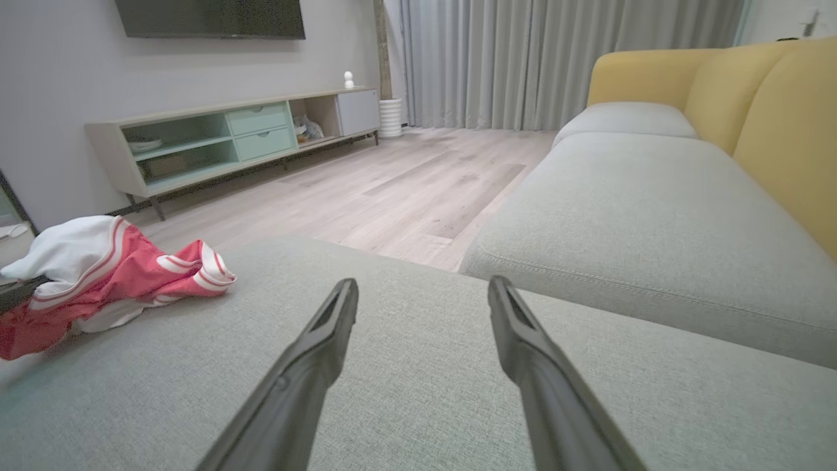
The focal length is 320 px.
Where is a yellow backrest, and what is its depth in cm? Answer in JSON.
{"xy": [771, 118], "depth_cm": 85.0}
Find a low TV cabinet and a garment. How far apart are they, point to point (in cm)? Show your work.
Low TV cabinet: at (216, 138), depth ≈ 188.0 cm
Garment: at (111, 275), depth ≈ 35.4 cm
Difference across the image ≈ 112.8 cm
Depth difference = 188.0 − 35.4 = 152.6 cm
Distance = √(difference across the image² + depth difference²) = √(112.8² + 152.6²) = 189.8 cm
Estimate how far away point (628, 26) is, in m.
2.625
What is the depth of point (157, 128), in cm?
177.8
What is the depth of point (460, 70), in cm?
344.1
